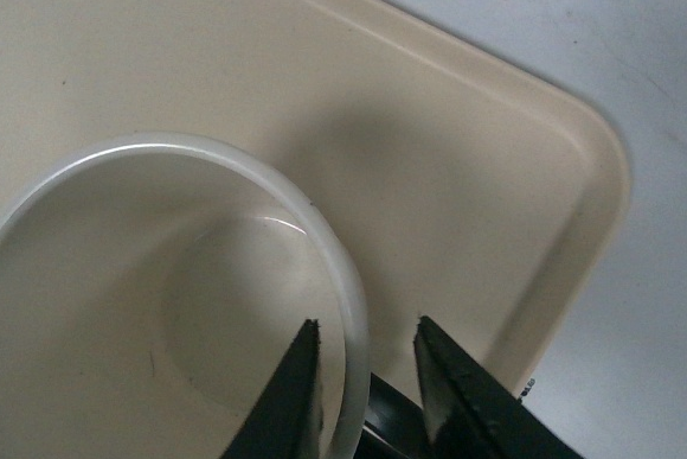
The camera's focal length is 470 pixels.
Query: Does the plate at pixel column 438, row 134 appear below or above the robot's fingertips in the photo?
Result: Above
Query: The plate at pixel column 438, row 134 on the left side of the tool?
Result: No
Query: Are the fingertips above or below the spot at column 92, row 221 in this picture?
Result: Below
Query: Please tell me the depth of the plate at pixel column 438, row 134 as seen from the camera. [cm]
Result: 18.0 centimeters
